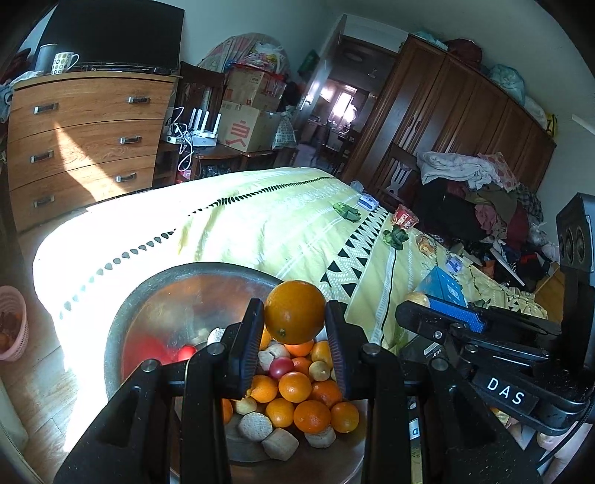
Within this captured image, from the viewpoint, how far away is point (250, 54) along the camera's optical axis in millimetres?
1194

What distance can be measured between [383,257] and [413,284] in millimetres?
136

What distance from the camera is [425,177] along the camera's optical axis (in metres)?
1.454

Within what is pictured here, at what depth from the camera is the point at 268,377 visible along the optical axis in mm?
222

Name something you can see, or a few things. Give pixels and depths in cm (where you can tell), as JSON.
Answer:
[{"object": "wooden dresser", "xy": [81, 141]}, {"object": "pink basket", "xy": [13, 324]}, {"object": "metal bowl", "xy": [148, 293], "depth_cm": 17.4}, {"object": "orange", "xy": [294, 312], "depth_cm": 11.1}]

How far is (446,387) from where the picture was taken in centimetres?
5.1

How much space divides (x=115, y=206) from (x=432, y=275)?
677 mm

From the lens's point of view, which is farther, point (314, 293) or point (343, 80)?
point (343, 80)

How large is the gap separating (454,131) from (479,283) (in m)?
1.430

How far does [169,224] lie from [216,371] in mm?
383

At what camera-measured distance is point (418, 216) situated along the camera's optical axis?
1.518 meters

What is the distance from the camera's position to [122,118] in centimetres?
61.0

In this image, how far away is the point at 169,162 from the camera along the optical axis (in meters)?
1.076

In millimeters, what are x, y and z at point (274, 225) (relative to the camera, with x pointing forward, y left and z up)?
(564, 55, 56)

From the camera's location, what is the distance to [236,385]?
6.4 cm

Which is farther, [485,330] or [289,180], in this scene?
[289,180]

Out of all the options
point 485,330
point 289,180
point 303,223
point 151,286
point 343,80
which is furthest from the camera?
point 343,80

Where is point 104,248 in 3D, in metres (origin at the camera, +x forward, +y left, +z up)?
(0.262, 0.297, 0.000)
